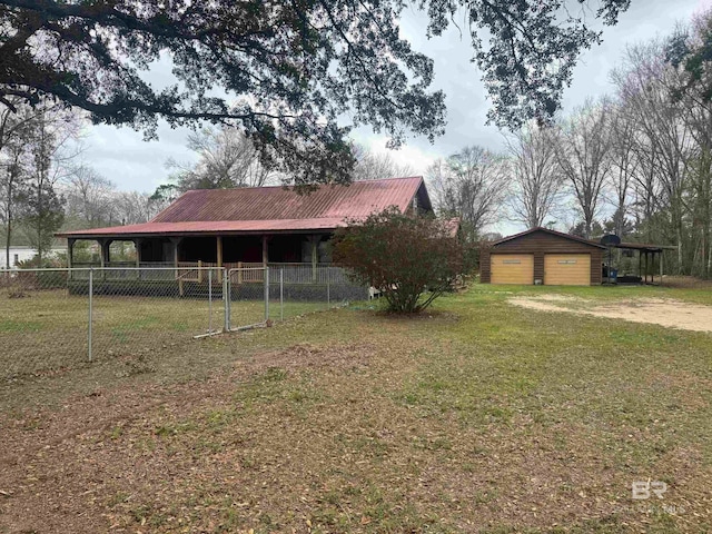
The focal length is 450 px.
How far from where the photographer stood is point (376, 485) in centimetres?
287

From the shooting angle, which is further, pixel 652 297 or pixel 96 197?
pixel 96 197

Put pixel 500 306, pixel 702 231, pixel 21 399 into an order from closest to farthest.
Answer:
pixel 21 399, pixel 500 306, pixel 702 231

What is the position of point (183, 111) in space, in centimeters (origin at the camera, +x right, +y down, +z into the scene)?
(-303, -272, 783)

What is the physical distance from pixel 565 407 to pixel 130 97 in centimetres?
800

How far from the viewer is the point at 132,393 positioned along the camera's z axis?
4.91 meters

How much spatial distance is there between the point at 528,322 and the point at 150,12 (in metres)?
9.60

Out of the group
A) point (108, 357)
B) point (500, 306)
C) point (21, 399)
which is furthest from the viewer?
point (500, 306)

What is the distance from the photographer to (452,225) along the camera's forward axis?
11883 mm

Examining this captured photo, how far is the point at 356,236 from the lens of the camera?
11164 mm

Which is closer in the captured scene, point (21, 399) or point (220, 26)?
point (21, 399)

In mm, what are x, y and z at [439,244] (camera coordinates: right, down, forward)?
(2058, -559, 10945)

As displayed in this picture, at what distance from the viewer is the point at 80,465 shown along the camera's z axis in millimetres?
3143

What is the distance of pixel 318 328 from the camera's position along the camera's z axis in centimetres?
966

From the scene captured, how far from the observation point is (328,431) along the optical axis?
3809mm

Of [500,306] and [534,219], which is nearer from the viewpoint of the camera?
[500,306]

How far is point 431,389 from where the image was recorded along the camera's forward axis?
16.5 feet

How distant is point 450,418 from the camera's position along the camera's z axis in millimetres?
4105

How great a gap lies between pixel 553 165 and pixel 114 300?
3494 cm

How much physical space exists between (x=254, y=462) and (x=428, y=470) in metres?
1.24

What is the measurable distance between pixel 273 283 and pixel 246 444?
13.9 metres

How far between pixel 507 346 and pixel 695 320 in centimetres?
660

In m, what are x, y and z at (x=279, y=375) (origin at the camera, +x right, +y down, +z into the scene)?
(-0.96, 1.36, 5.61)
